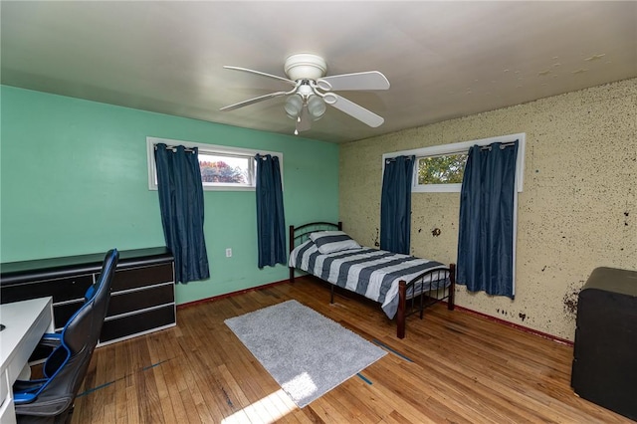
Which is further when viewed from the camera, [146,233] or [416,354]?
[146,233]

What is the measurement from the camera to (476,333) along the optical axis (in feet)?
8.98

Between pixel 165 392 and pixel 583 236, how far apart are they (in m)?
3.80

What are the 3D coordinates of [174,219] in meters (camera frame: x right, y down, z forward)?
(-1.75, 0.09, 3.18)

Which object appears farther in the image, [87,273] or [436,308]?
[436,308]

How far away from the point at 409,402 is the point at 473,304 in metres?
1.84

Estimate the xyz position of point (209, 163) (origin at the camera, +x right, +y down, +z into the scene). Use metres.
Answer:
(-1.48, -0.66, 3.56)

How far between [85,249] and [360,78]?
10.3 feet

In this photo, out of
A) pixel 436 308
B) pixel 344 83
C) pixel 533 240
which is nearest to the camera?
pixel 344 83

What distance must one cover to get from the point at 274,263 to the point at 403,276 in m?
2.02

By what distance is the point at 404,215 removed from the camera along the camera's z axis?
3.79 m

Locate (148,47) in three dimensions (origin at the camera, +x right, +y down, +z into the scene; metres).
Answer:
(-1.10, -1.07, 1.70)

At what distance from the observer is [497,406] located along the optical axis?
1802 millimetres

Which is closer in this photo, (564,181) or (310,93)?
(310,93)

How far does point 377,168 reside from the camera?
4258 mm

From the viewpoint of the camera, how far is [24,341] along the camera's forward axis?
140cm

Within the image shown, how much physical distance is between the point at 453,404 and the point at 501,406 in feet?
1.04

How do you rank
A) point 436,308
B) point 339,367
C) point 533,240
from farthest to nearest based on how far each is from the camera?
1. point 436,308
2. point 533,240
3. point 339,367

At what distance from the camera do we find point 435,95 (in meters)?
2.49

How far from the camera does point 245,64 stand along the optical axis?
1.91m

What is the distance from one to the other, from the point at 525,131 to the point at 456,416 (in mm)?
2702

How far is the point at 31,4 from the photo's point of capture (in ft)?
4.36

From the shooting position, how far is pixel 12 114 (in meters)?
2.34
